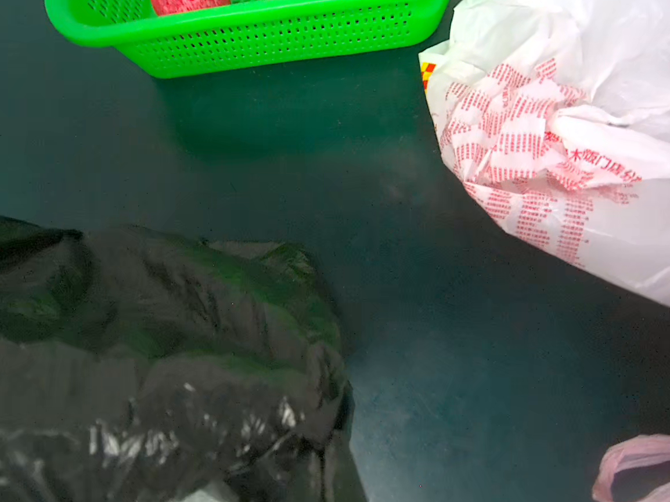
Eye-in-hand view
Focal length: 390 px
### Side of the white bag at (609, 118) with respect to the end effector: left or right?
right

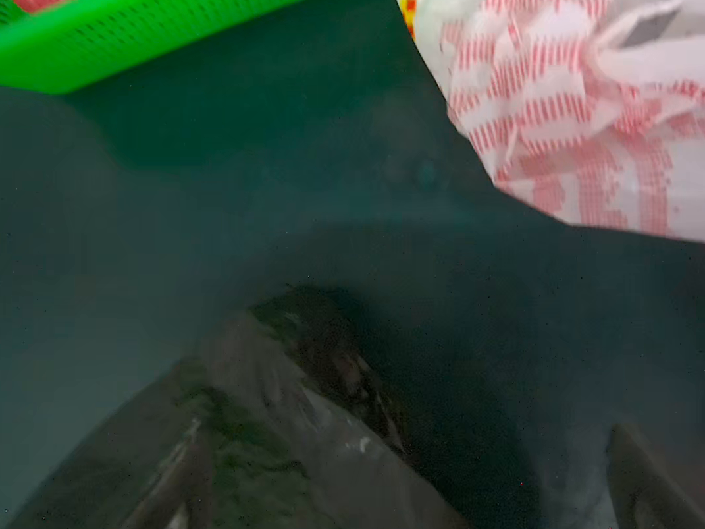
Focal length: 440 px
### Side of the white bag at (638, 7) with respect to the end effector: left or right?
right

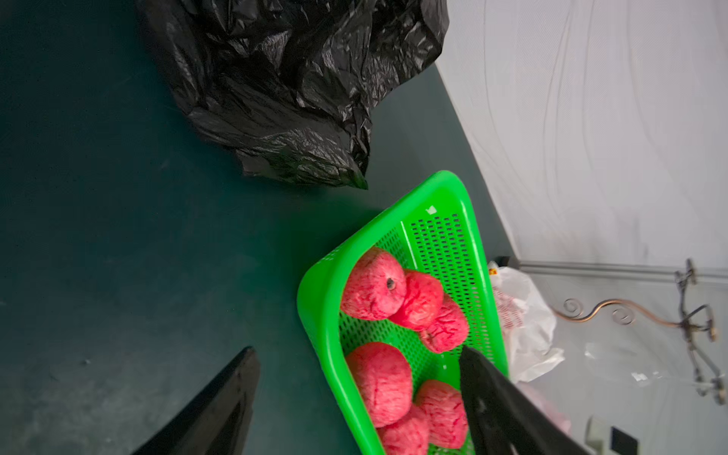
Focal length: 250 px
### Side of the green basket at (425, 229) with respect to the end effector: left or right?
right

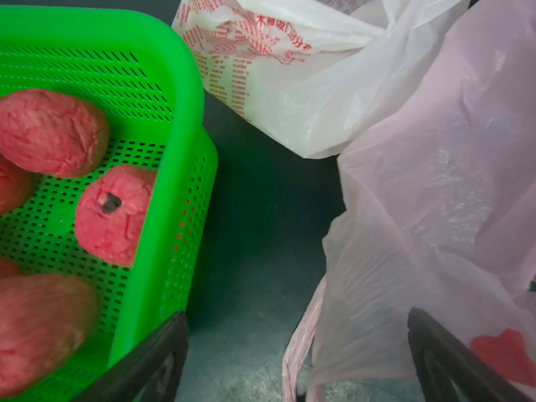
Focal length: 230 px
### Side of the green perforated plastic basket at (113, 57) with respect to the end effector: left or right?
left

